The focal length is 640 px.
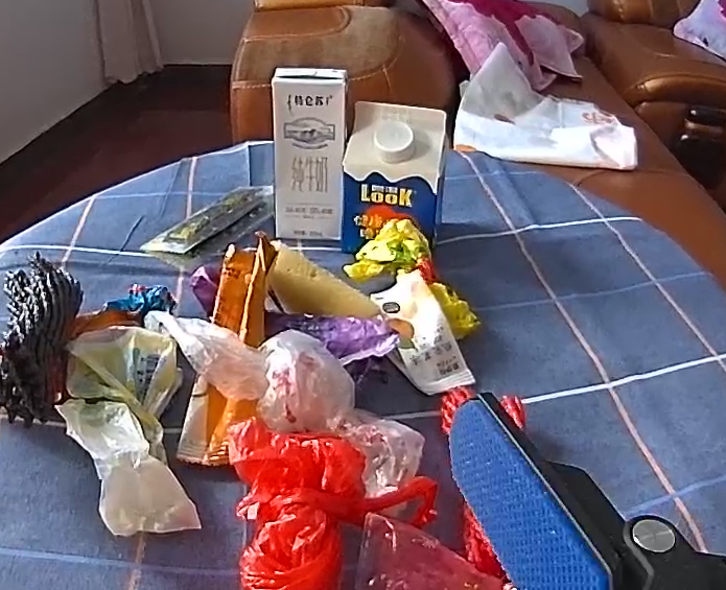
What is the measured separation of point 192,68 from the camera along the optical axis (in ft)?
8.793

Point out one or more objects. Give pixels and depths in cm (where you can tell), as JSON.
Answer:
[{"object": "orange wrapper", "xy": [239, 302], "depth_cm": 37.4}, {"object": "dark foam net", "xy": [34, 332]}, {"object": "white milk carton", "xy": [309, 165], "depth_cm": 48.3}, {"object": "blue carton", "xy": [396, 187], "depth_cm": 46.7}, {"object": "blue checked cloth", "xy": [608, 375], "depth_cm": 39.1}, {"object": "red plastic bag", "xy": [296, 532], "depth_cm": 24.7}]

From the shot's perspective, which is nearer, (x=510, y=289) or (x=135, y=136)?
(x=510, y=289)

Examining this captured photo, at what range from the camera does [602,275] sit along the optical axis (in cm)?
48.1

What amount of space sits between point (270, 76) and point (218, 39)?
1.608 m

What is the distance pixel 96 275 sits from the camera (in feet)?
1.466

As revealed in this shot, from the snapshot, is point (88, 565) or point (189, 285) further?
point (189, 285)

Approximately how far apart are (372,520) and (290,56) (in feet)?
3.768

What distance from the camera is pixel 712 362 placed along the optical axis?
392 mm

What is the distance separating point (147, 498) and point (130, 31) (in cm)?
253.4

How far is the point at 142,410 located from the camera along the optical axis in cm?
31.6

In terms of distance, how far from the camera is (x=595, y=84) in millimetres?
1799

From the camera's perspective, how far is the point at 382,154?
45.3 centimetres

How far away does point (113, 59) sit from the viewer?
2.411 m

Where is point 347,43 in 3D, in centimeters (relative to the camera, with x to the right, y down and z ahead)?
(-1.6, -50.2, 123.5)

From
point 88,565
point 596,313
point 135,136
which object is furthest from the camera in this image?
point 135,136

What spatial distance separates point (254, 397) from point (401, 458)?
0.265 ft

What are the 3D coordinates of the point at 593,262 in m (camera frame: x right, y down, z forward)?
(0.187, -0.021, 0.493)
